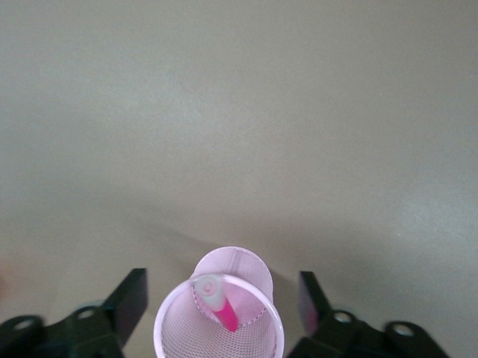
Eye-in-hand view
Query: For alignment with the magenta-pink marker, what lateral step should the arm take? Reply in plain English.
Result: Centering the tool tip on the magenta-pink marker calls for a sideways translation of 1.1 centimeters to the left.
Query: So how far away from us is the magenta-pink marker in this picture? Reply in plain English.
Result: The estimated depth of the magenta-pink marker from the camera is 18.6 centimeters.
